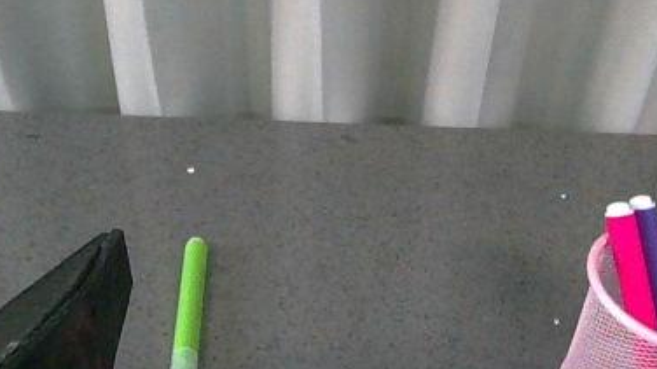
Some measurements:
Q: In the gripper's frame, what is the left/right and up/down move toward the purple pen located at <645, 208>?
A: Right by 15.6 centimeters / down by 16.2 centimeters
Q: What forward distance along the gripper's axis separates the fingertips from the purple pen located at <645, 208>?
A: 22.1 centimeters
